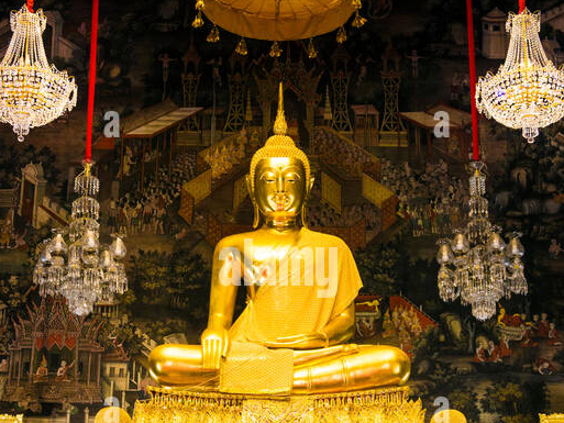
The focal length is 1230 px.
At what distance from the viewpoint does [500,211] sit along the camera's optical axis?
420 inches

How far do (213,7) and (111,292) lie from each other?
7.46 ft

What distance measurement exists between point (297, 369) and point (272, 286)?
1080 millimetres

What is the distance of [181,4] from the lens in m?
11.5

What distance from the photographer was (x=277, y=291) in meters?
9.12

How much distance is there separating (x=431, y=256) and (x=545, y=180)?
1206mm

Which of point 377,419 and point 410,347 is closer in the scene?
point 377,419

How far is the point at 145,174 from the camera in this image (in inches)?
430

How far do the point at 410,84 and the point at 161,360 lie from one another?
13.1 ft

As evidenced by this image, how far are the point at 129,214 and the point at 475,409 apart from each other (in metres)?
3.42

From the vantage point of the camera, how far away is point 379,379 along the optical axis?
8138 mm

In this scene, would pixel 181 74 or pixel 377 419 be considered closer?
pixel 377 419

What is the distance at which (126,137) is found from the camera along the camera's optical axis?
11002mm

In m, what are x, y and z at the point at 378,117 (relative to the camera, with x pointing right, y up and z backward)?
(0.87, 0.84, -11.12)

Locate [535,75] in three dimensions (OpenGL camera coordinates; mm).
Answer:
(1448, 772, -7112)

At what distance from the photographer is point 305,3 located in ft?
30.2

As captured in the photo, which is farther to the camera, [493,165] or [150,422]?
[493,165]

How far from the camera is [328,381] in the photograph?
8.16 meters

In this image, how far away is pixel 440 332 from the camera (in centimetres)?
1036

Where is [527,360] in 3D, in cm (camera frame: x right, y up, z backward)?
(204, -125, -1019)

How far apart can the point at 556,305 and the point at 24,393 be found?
4.51 meters
